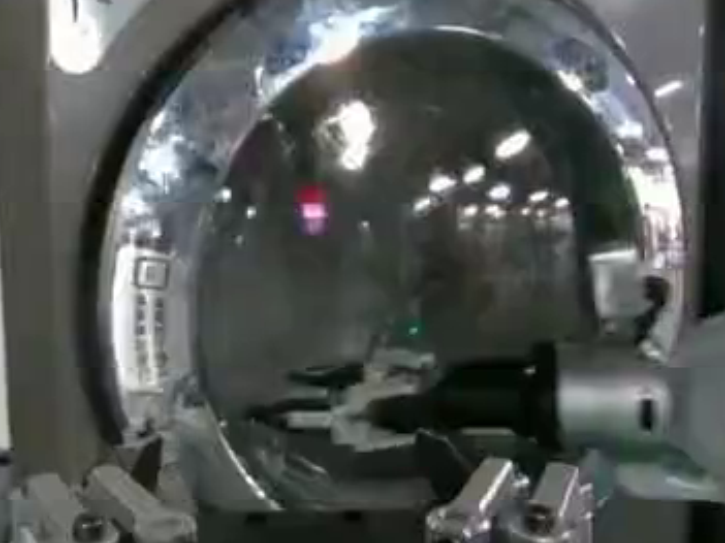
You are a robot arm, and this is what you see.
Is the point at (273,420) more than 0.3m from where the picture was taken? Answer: Yes.
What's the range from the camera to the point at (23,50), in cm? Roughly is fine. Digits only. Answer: 47
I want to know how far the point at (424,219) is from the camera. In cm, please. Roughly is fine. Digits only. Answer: 61
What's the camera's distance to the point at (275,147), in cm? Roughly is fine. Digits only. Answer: 54
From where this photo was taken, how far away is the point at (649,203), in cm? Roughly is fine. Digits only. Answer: 65
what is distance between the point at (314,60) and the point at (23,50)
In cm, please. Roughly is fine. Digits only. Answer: 22
